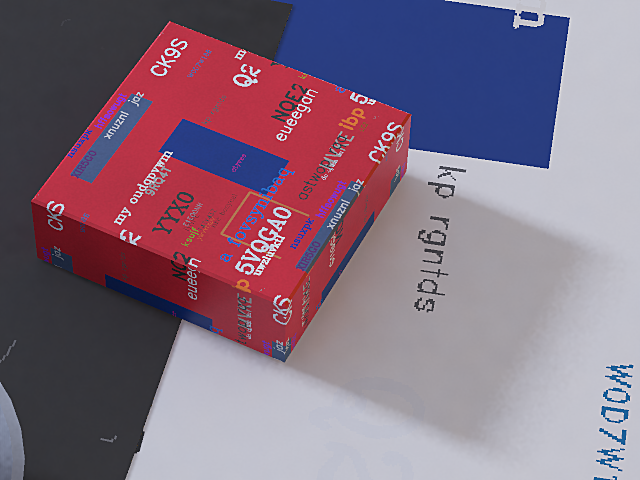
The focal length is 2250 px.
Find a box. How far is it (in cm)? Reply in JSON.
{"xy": [223, 189], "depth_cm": 64.8}
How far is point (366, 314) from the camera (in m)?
0.656
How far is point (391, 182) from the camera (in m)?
0.678
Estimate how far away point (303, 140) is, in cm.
66.1
